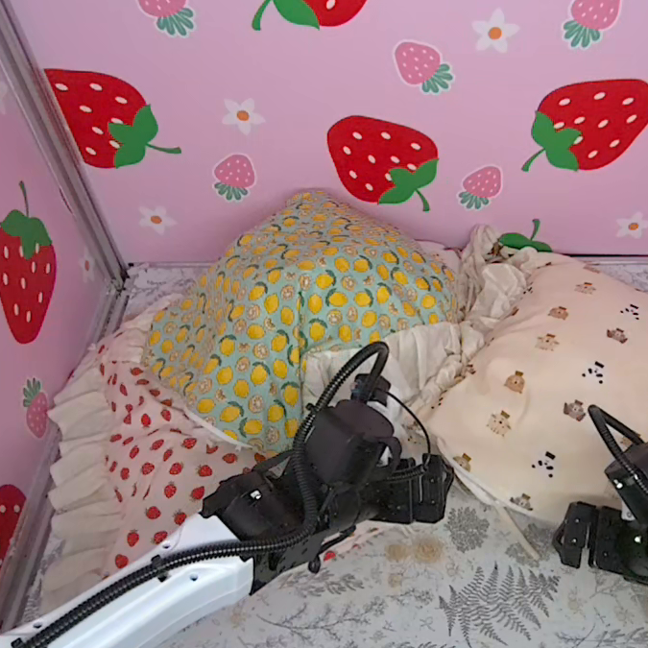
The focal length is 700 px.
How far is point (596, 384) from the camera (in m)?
0.924
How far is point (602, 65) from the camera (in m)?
0.996
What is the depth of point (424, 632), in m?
0.853
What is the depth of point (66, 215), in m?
1.138
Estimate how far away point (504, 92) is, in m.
1.030
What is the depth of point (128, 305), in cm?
119.3
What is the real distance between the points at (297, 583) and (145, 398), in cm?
33.0
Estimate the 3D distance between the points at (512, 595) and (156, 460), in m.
0.487
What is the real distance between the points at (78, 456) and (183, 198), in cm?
44.5
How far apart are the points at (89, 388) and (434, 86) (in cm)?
68.8
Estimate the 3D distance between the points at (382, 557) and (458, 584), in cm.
10.4
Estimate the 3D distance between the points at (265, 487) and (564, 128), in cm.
76.9
